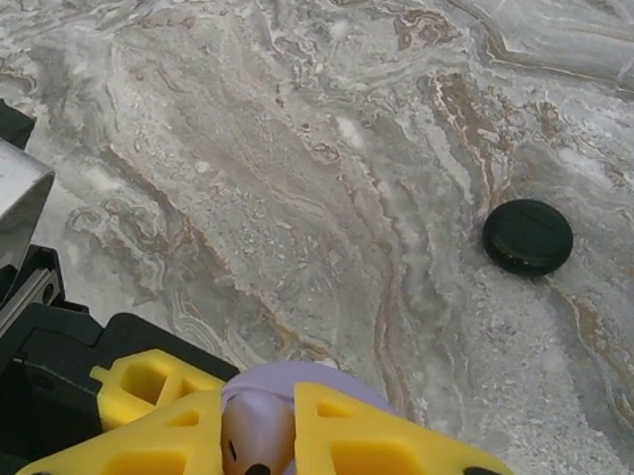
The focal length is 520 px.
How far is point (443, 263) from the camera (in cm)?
32.6
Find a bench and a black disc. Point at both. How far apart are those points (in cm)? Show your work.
Bench: pixel (356, 98), depth ≈ 40.2 cm
Black disc: pixel (528, 235), depth ≈ 30.5 cm
Offset across the image ≈ 13.2 cm
Depth offset = 40.2 - 30.5 = 9.7 cm
Total distance = sqrt(offset across the image^2 + depth offset^2) = sqrt(13.2^2 + 9.7^2) = 16.4 cm
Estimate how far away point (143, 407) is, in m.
0.119
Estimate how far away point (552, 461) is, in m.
0.265
